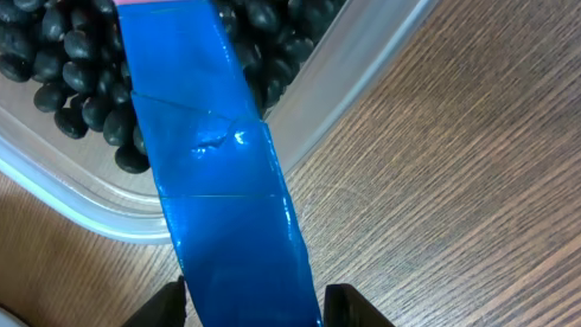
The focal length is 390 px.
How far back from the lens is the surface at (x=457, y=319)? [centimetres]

Approximately 16.7 centimetres

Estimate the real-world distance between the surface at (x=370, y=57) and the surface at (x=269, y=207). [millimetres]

Approximately 34 millimetres

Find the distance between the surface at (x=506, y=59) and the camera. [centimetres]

Approximately 13.0 centimetres

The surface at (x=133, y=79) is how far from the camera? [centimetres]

Approximately 6.7 centimetres

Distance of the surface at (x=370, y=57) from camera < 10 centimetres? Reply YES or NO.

YES

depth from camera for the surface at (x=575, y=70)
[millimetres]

Approximately 127 millimetres

